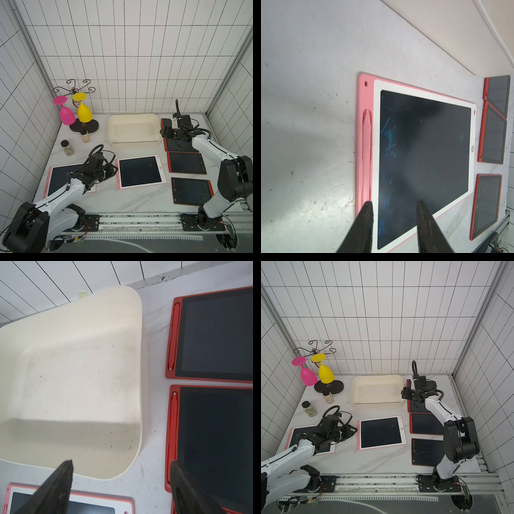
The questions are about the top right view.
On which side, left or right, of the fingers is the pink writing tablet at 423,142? right
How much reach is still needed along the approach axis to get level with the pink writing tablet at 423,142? 111 mm ahead.
